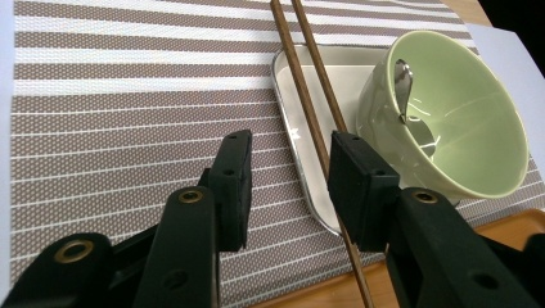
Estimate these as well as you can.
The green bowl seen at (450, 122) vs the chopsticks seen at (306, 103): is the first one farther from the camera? yes
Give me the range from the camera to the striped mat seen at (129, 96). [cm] Its depth is about 17 centimetres.
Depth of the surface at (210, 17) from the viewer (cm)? Approximately 22 centimetres.
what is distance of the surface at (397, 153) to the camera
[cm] It's roughly 17 centimetres from the lens.
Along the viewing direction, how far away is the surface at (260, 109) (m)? Its depth is about 0.21 metres.
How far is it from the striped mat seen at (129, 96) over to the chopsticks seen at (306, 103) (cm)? Just about 12 centimetres.
